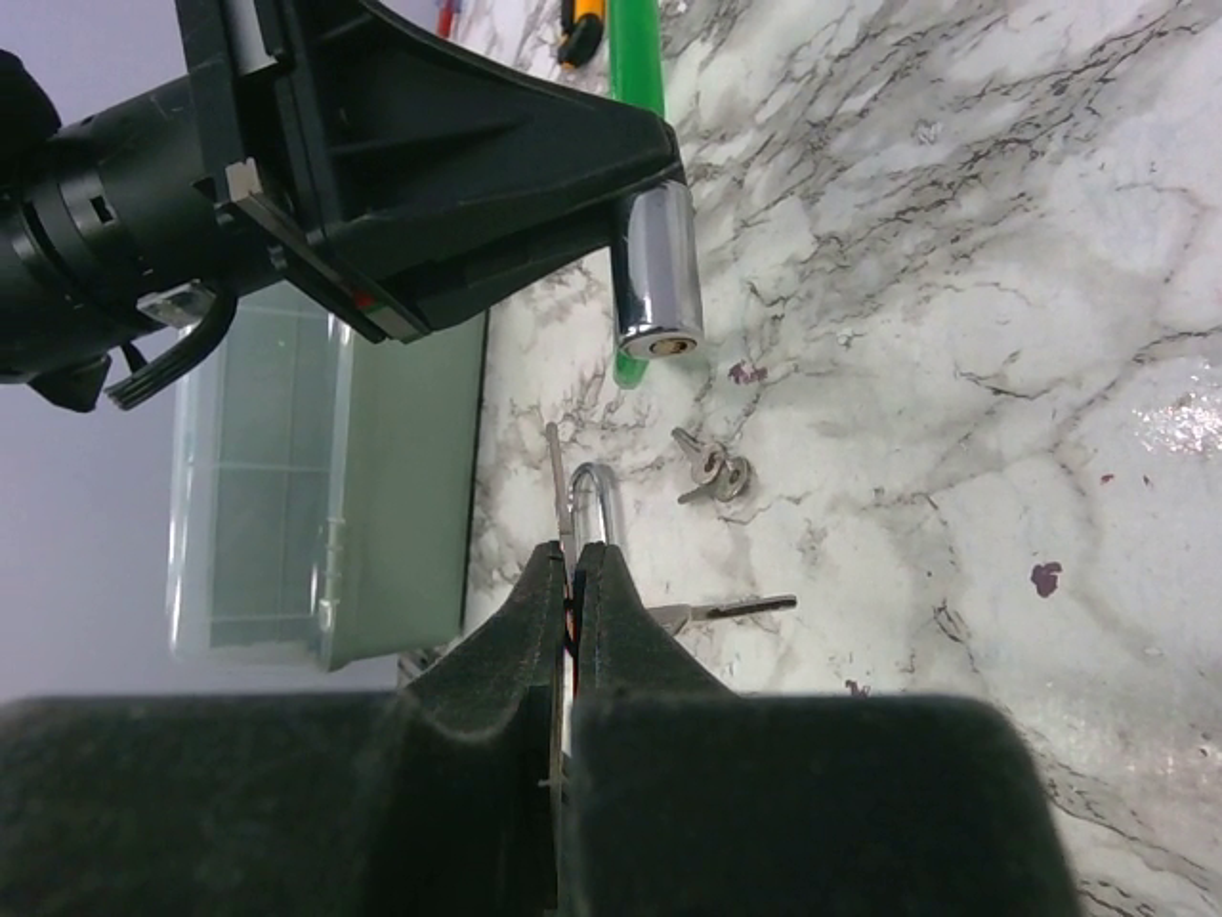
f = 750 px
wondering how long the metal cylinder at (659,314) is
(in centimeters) Approx. 4.1 cm.
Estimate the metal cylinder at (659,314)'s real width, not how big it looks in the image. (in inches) Approx. 0.8 in.
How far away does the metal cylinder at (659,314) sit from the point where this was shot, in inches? Approx. 7.0 in.
